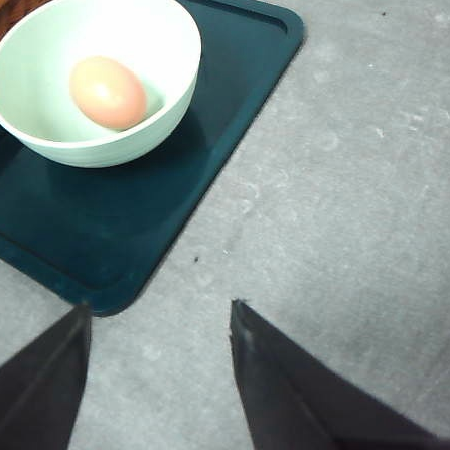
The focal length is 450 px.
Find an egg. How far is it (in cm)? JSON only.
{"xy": [108, 93], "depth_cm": 28.8}
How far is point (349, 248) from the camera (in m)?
0.261
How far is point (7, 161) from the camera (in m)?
0.322
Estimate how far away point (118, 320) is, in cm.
26.0
